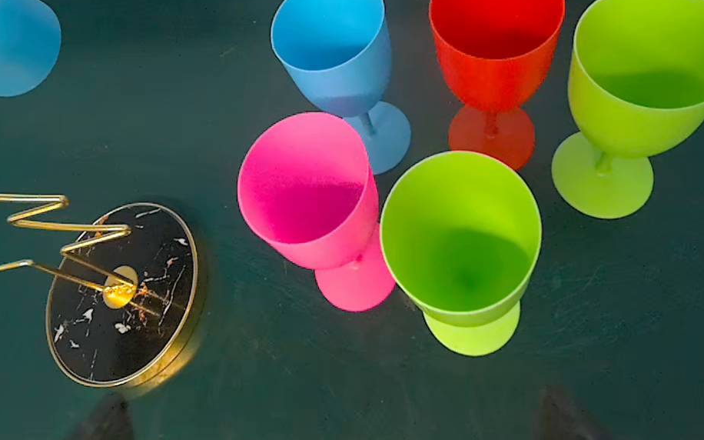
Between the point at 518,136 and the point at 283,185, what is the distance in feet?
0.750

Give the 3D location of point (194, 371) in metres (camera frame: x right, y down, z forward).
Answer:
(-0.138, 0.118, 0.469)

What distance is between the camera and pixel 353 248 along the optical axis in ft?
1.106

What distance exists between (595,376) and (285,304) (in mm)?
241

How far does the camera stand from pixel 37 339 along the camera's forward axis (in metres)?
0.514

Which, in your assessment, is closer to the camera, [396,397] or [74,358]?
[396,397]

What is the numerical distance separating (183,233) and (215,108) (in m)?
0.142

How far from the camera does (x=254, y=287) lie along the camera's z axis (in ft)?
1.577

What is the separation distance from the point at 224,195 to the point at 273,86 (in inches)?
4.87

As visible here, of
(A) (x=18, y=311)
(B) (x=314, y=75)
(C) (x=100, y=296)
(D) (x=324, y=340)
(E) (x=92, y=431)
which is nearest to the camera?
(E) (x=92, y=431)

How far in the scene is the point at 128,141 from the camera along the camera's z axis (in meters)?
0.570

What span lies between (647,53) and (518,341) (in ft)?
0.698

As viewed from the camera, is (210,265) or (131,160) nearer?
(210,265)

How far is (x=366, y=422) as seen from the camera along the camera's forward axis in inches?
16.73

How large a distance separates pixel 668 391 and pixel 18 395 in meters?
0.536

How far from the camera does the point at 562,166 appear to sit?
45.0 centimetres

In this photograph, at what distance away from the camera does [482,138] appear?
0.474 metres

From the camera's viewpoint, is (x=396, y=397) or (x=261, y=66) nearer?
(x=396, y=397)

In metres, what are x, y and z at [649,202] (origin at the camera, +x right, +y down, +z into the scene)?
(0.234, -0.017, 0.428)

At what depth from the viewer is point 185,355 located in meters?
0.474

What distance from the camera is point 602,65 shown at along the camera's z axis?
1.128 feet

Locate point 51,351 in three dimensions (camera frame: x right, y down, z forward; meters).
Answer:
(-0.274, 0.108, 0.483)

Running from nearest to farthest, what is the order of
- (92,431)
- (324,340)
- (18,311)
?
(92,431), (324,340), (18,311)
